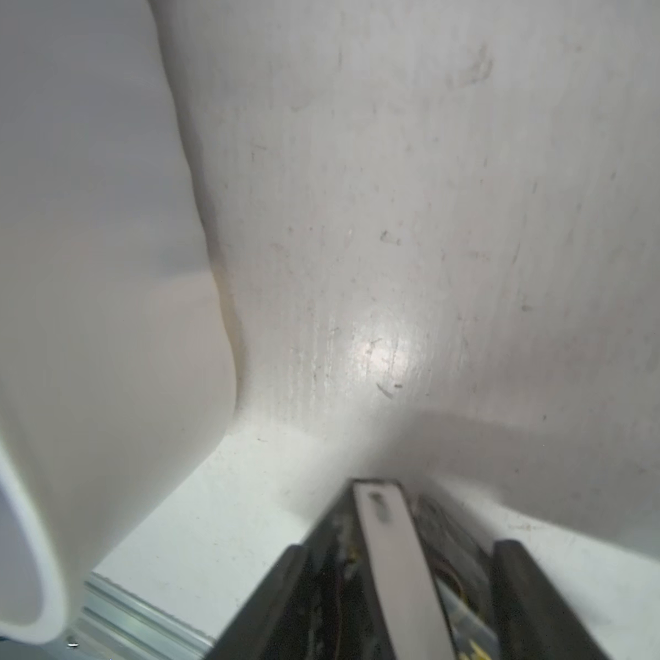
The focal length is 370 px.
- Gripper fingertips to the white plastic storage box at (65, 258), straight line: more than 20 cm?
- no
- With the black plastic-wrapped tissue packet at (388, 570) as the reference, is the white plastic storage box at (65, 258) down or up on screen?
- up
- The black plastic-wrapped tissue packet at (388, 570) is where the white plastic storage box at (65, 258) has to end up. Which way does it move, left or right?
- right
